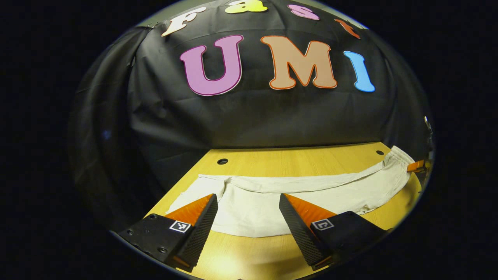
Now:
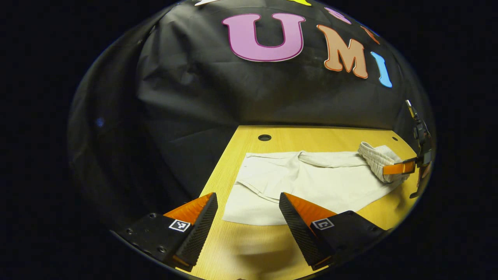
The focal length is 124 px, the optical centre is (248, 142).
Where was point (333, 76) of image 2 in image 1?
[287, 94]
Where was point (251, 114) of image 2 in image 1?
[215, 141]
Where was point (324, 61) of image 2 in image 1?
[269, 81]
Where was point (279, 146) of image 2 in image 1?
[229, 169]
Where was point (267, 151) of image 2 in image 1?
[216, 173]
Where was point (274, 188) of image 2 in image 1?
hidden
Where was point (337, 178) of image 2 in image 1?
[257, 204]
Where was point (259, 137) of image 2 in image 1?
[218, 161]
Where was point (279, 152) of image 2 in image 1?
[225, 174]
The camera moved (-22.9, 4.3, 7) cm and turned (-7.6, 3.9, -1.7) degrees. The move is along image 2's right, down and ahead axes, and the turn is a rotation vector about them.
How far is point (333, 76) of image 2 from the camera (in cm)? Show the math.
Match in image 1: (287, 94)
Lens distortion: too large to triangulate
Estimated depth ≈ 36.8 cm
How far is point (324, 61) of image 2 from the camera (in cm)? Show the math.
Match in image 1: (269, 81)
Lens distortion: too large to triangulate
Estimated depth ≈ 32.7 cm
